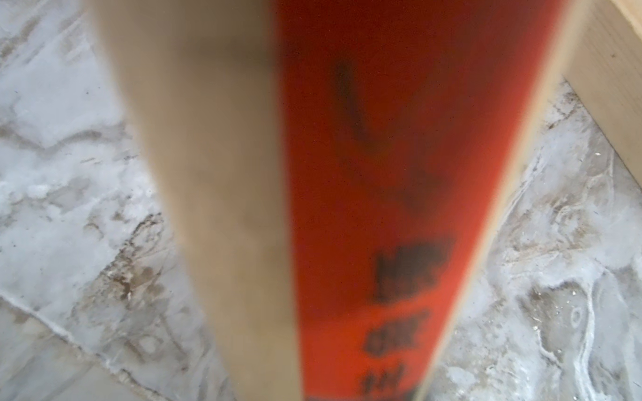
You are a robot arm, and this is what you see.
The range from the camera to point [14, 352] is 0.141 meters.
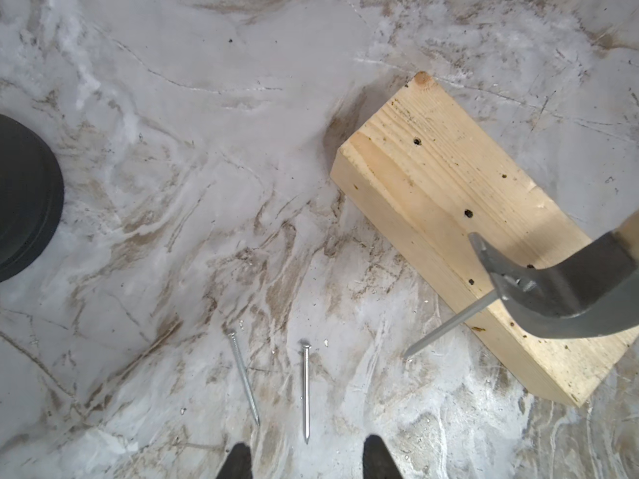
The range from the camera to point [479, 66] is 0.281 meters.
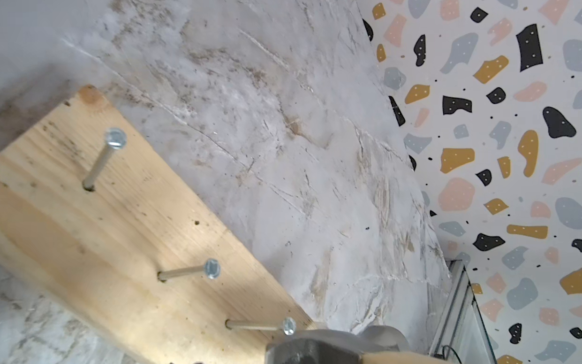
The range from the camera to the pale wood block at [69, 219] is 0.119 meters.
